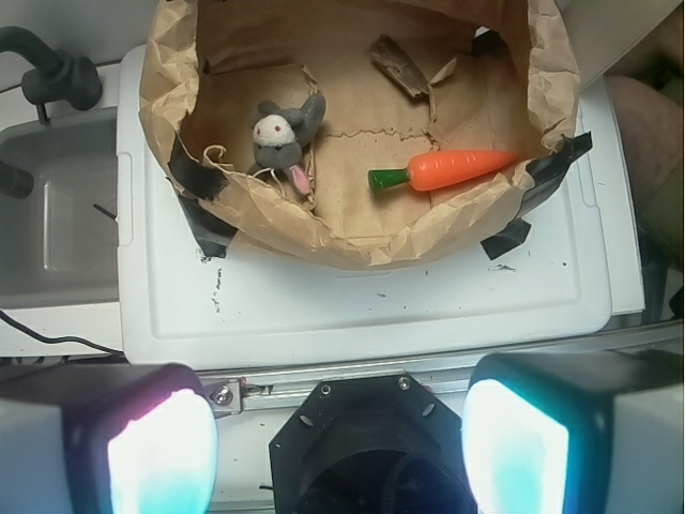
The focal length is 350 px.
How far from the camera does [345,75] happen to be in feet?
1.005

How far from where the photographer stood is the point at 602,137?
295 mm

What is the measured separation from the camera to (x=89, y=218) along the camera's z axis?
31.2 centimetres

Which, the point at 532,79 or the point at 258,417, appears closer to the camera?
the point at 532,79

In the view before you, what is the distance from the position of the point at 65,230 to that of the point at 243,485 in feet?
0.901

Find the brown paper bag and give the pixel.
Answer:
[364, 247]

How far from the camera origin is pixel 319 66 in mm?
305

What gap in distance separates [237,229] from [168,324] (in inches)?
5.16

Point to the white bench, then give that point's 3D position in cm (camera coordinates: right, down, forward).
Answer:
[353,312], at (2.3, 4.0, 28.7)

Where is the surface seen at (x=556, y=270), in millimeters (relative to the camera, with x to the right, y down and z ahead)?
(191, 7, 284)

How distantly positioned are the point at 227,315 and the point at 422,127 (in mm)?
230

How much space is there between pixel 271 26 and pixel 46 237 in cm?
27.6

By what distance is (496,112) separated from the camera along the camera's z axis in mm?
293

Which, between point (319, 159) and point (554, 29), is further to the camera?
point (319, 159)

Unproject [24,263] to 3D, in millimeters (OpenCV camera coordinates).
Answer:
(-282, 1, 309)

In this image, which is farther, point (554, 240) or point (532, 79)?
point (554, 240)

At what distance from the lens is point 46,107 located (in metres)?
0.324

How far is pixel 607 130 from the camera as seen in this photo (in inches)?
11.63

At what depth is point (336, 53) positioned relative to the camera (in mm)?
303
